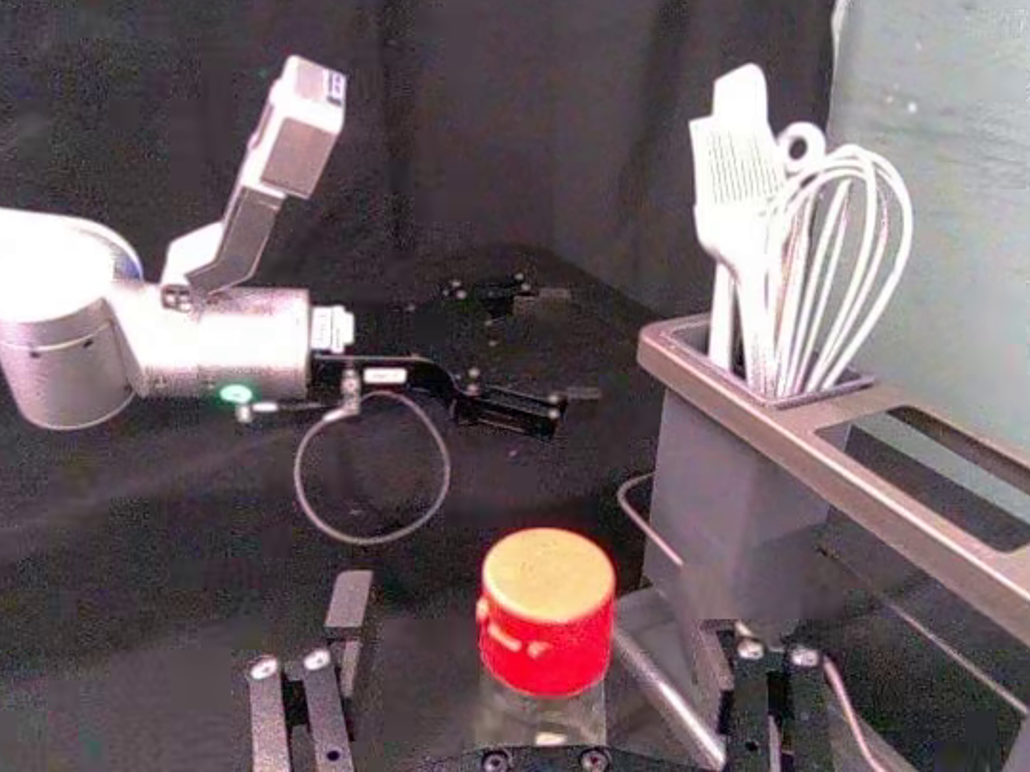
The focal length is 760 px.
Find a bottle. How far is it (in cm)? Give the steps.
Pixel: (545, 579)
Endpoints: (479, 637), (609, 641)
Size in pixels = √((609 - 479)² + (641 - 637)²) = 130 px
Physical size ≈ 2.8 cm
Depth = focal length · physical size / size in pixels = 760 · 2.8 / 130 = 16.4 cm
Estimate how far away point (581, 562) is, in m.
0.17
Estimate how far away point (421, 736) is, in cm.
31.3
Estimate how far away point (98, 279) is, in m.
0.35
